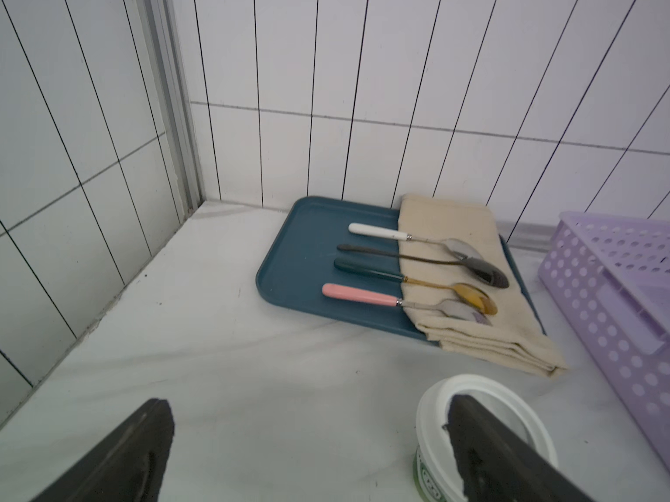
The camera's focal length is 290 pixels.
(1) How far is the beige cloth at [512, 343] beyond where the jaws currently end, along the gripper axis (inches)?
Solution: 5.0 inches
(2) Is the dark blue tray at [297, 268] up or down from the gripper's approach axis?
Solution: Down
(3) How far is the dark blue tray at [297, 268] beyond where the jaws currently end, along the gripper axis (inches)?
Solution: 9.7 inches
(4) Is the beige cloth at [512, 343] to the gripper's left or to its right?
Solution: Right
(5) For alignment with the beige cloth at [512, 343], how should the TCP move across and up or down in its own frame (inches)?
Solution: Right 7.2 inches, down 3.9 inches
